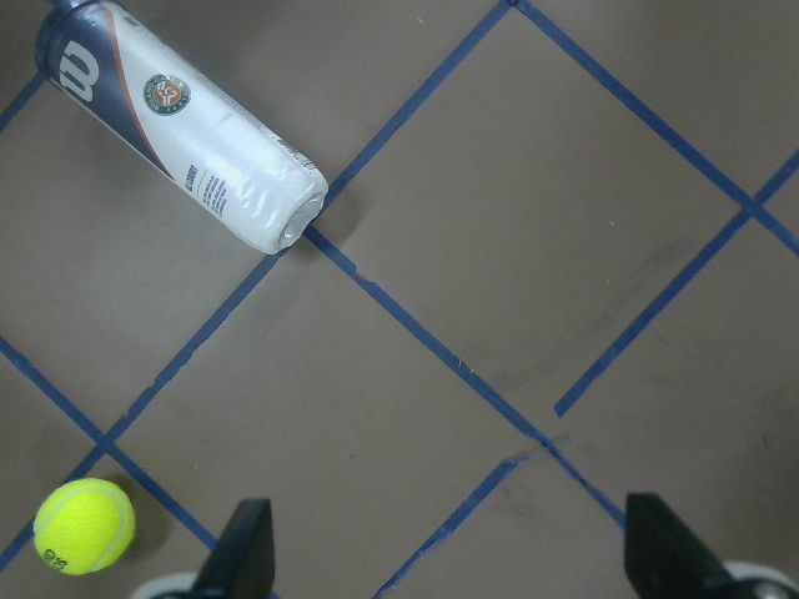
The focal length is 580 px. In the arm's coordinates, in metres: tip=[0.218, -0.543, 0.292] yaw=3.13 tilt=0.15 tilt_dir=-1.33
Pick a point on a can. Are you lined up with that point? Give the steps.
Can: at (98, 55)
Going straight down, the gripper lands at: (436, 392)
Error right in the picture: about -0.219 m
Error up in the picture: about 0.235 m
Picture right, in the arm's axes = (cos(yaw), sin(yaw)) = (cos(3.13), sin(3.13)) = (-1.000, 0.012)
Picture up, in the arm's axes = (-sin(yaw), cos(yaw)) = (-0.012, -1.000)
Move = error right * picture right + error up * picture up = -0.219 * (-1.000, 0.012) + 0.235 * (-0.012, -1.000) = (0.216, -0.238) m
New position = tip + move = (0.218, -0.543) + (0.216, -0.238) = (0.434, -0.781) m
Length of the move = sqrt(0.216^2 + (-0.238)^2) = 0.321 m
Lined up (within 0.02 m)? 0.321 >= 0.02, so no
